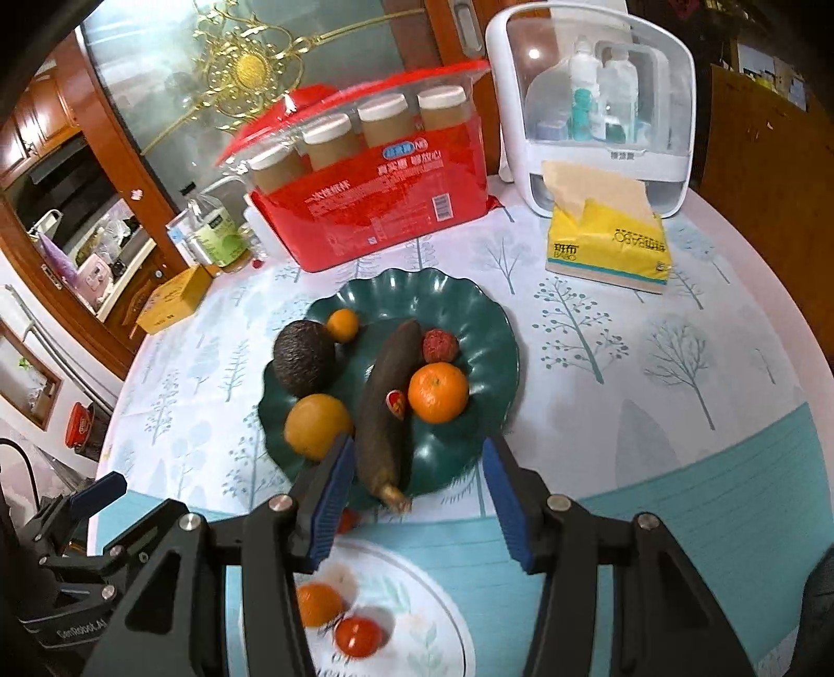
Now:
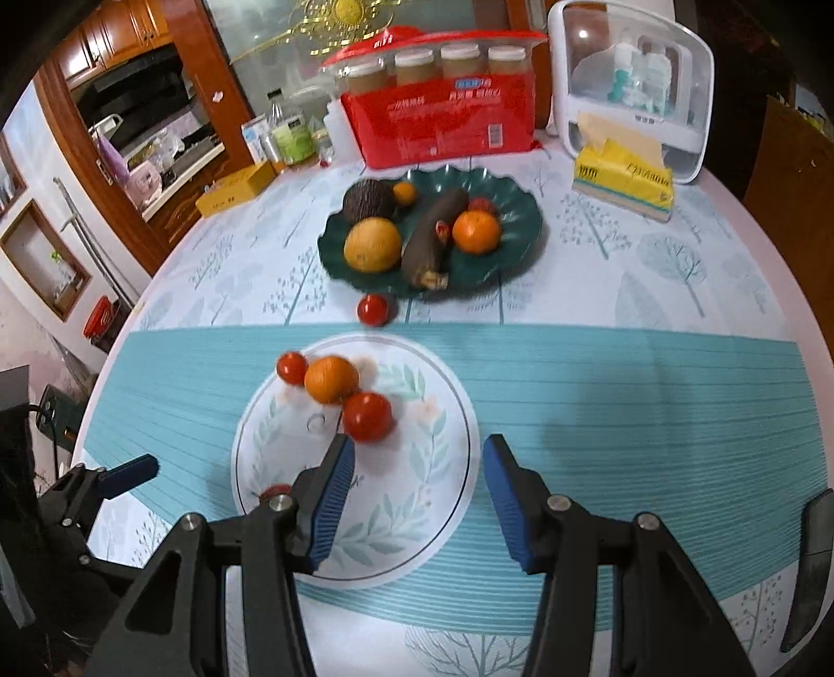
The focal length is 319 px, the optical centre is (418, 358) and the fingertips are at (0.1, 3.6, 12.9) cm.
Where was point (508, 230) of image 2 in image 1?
[477, 375]
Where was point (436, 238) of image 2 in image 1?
[389, 417]
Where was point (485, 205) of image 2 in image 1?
[444, 344]
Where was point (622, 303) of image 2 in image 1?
[623, 450]
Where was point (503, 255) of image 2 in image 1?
[476, 414]
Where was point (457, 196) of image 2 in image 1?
[408, 337]
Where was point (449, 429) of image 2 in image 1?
[442, 638]
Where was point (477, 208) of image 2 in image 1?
[435, 353]
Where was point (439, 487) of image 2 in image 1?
out of view
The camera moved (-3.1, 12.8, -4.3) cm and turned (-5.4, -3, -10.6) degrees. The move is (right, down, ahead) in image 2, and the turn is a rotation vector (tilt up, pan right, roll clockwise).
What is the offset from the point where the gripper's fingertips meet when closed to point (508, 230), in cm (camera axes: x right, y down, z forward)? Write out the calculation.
Match in image 1: (477, 375)
Lens distortion: too large to triangulate
Estimated depth ≈ 29.8 cm
Right of the camera ≈ 9.2 cm
Down from the camera ≈ -13.1 cm
From the fingertips = (right, down, depth) − fingertips = (9.2, -13.1, 29.8) − (0.1, 3.6, 12.9) = (9.1, -16.7, 16.9) cm
Would the fingertips close on that exact spot? no
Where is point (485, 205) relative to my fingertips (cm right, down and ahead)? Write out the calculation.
Match in image 1: (444, 344)
Lens distortion: too large to triangulate
Estimated depth ≈ 29.8 cm
Right of the camera ≈ 6.9 cm
Down from the camera ≈ -15.8 cm
From the fingertips = (right, down, depth) − fingertips = (6.9, -15.8, 29.8) − (0.1, 3.6, 12.9) = (6.8, -19.4, 16.9) cm
Would the fingertips close on that exact spot? no
